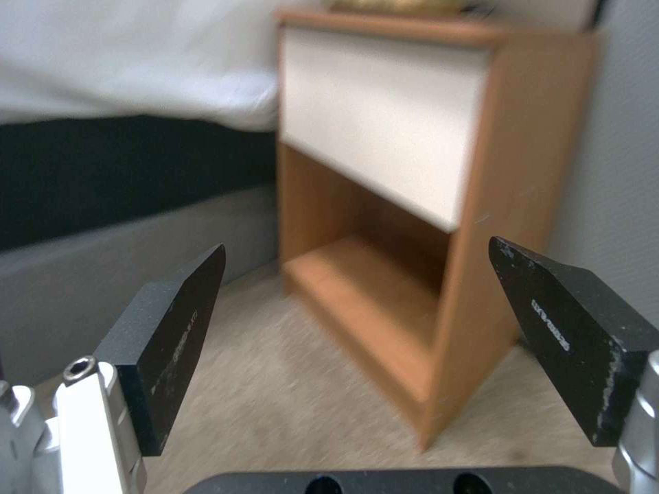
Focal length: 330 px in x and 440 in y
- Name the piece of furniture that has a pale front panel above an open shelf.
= It is a nightstand.
- How far does pixel [82, 32] lie from the point of view of this shot? Answer in millimetres. Number only.
= 438
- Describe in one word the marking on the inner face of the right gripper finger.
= Text
- Does the wooden nightstand at [412, 226] lie farther from the camera than pixel [616, 271]?
= yes
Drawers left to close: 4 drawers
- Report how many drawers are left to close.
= There are 4 drawers left to close.
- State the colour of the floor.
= Light beige
